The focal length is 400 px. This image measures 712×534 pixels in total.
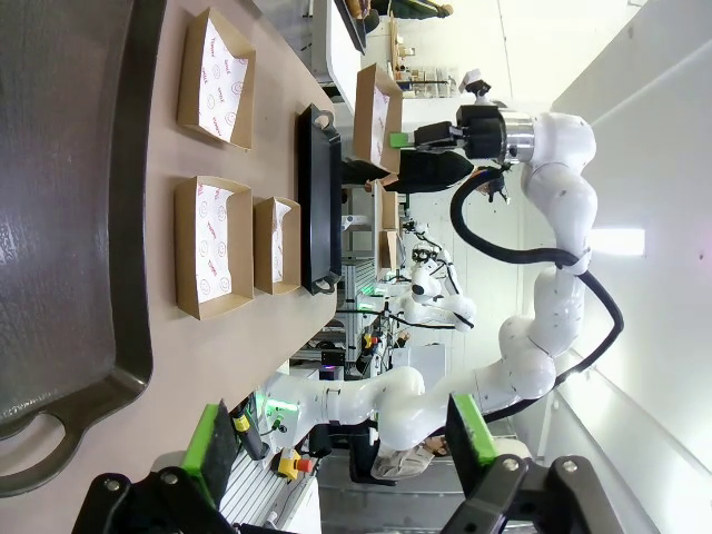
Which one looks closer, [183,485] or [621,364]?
[183,485]

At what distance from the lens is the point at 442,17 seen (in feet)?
13.381

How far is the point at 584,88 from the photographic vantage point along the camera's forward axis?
3.111 m

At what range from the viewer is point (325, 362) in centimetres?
259.0

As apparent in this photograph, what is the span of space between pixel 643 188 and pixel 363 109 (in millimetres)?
2780

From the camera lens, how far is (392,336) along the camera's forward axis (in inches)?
124.50

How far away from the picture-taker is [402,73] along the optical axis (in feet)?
13.839

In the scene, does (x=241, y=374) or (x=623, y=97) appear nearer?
(x=241, y=374)

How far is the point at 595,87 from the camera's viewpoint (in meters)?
2.888

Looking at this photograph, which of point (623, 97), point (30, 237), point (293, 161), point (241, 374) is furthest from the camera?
point (623, 97)

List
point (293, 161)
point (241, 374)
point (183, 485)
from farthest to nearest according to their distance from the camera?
point (293, 161)
point (241, 374)
point (183, 485)

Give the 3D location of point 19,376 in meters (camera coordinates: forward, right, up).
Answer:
(0.194, -0.214, -0.066)

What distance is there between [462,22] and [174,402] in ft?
16.617

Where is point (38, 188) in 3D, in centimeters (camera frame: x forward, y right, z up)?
(21.2, -21.0, 5.9)

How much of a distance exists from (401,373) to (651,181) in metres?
2.473

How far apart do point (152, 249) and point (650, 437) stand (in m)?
2.961

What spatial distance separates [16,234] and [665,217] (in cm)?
297.6

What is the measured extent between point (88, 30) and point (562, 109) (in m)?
4.562

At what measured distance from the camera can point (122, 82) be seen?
27.8 cm

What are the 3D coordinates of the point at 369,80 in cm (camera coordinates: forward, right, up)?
(53.2, 3.1, 27.8)

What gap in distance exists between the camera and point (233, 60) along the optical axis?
46.9cm

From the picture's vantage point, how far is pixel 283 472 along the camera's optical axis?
41.64 inches

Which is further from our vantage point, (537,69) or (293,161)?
(537,69)
